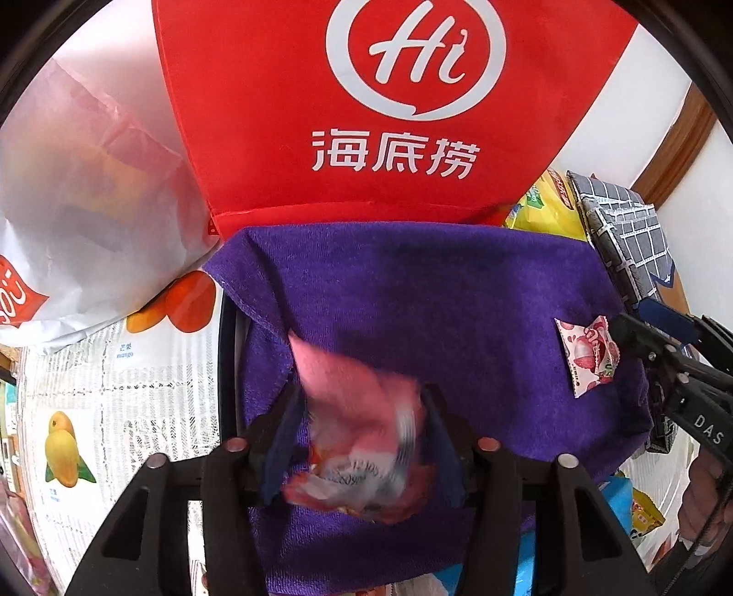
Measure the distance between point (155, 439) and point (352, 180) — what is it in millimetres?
203

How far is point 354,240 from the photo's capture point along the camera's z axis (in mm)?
179

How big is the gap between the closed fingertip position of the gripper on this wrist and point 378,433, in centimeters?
3.7

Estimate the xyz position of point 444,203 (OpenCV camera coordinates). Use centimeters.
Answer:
(5.6, -7.7, 17.1)

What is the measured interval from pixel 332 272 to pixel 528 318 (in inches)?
6.16

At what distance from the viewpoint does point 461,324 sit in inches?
7.46

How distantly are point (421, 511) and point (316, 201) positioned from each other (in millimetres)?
195

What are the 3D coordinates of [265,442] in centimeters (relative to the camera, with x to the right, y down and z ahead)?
(-2.8, 3.6, 7.4)

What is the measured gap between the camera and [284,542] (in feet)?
0.366

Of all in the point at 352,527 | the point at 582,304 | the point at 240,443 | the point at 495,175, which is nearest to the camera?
the point at 240,443

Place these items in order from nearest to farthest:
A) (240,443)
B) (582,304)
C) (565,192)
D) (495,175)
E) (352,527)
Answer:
(240,443), (352,527), (495,175), (582,304), (565,192)

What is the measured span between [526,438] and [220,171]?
0.830 ft

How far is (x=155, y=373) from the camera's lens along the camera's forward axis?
15.1 centimetres

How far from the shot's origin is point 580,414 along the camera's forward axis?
167 millimetres

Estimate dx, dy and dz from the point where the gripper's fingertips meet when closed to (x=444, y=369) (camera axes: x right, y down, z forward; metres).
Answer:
(0.054, -0.002, 0.044)

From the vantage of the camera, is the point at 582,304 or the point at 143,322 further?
the point at 582,304

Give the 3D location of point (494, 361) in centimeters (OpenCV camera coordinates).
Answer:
(9.3, 3.0, 18.0)

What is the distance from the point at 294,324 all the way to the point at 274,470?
0.111m

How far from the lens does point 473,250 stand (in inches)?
7.82

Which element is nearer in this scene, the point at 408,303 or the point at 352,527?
the point at 352,527

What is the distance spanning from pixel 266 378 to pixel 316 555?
0.352ft

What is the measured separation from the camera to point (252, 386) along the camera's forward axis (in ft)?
0.461

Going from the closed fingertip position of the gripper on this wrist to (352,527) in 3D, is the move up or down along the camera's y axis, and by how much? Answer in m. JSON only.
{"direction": "down", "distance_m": 0.082}

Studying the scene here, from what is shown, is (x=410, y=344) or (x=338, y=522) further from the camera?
(x=410, y=344)

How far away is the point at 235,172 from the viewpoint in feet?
0.417

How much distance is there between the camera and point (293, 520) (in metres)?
0.123

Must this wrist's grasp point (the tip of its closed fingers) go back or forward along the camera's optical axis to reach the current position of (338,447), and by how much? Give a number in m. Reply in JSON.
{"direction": "back", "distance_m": 0.036}
